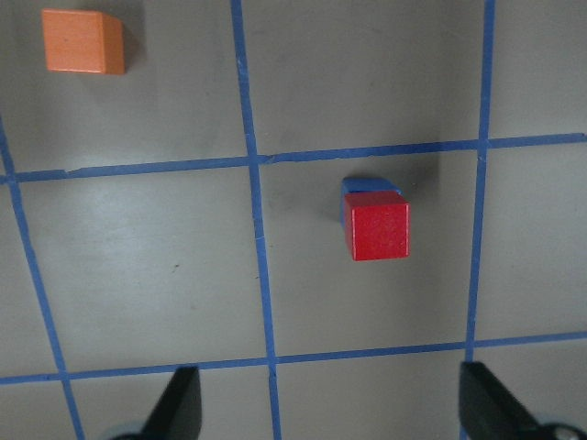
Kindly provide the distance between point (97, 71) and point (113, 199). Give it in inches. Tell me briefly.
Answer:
That's roughly 5.3 inches.
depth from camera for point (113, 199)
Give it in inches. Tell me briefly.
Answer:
17.4 inches or so.
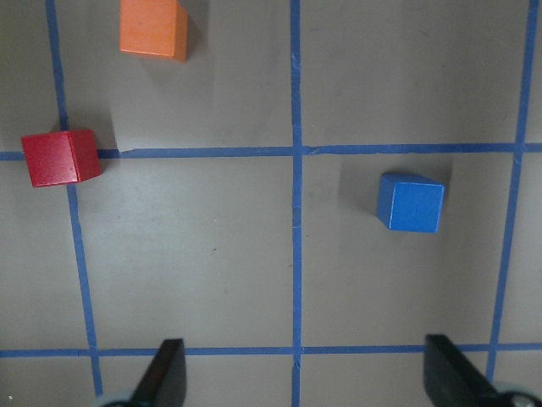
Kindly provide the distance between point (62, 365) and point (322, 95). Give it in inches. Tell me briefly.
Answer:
That's roughly 17.5 inches.
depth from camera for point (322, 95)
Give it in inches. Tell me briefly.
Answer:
16.1 inches or so.
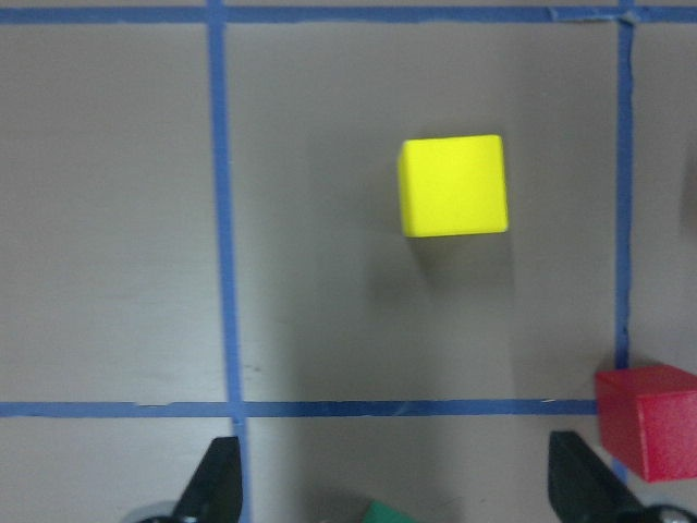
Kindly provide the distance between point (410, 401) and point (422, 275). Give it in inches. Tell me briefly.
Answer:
That's roughly 3.1 inches.
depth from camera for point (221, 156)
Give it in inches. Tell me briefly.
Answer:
12.1 inches or so.
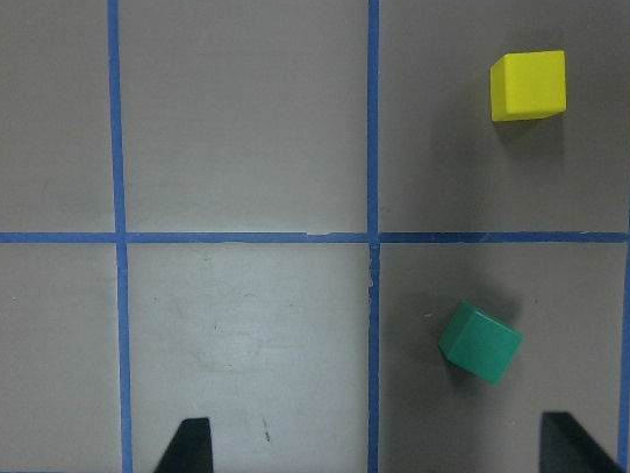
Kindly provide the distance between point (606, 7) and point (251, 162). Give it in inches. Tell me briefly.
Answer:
That's roughly 13.9 inches.
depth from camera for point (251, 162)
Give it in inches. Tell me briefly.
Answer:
19.9 inches or so.
